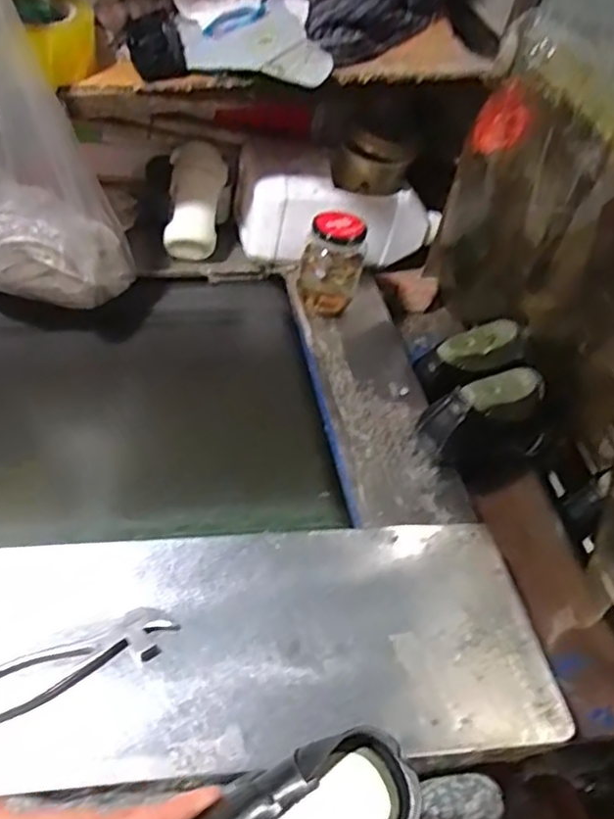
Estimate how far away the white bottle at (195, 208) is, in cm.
92.6
